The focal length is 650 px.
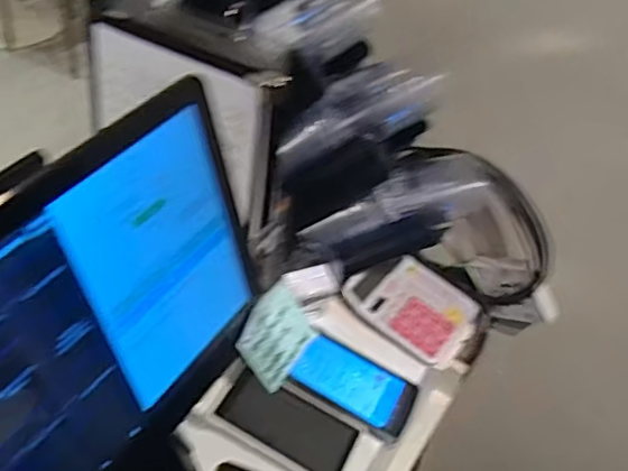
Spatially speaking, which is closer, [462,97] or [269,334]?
[269,334]

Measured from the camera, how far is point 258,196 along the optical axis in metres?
0.691

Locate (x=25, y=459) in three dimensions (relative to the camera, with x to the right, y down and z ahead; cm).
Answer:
(-17.5, 13.5, 39.2)

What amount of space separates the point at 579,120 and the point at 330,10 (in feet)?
0.962

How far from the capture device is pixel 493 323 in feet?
2.793

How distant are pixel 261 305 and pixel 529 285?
13.08 inches

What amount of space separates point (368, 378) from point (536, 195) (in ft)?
1.043

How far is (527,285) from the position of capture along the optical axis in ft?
2.407

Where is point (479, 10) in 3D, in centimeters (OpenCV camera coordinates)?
(16.6, -22.6, 65.1)

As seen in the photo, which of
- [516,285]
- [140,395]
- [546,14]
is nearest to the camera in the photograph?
[140,395]

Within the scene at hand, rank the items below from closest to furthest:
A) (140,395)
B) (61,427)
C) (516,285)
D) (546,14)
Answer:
(61,427)
(140,395)
(546,14)
(516,285)

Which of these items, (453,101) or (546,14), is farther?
(453,101)

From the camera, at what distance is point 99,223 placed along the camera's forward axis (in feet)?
1.311

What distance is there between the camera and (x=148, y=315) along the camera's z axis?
0.455 metres

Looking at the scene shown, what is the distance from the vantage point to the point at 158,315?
1.531 ft

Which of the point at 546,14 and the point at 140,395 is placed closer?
the point at 140,395

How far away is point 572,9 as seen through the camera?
0.577m

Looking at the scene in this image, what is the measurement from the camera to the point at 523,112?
2.410ft

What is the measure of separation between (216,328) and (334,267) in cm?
23.8

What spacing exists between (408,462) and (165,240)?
1.814 ft

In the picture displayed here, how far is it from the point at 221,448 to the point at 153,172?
345mm

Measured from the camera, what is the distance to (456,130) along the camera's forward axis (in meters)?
0.793

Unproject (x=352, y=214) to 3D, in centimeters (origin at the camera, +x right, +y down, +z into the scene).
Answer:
(4.3, -2.3, 72.9)
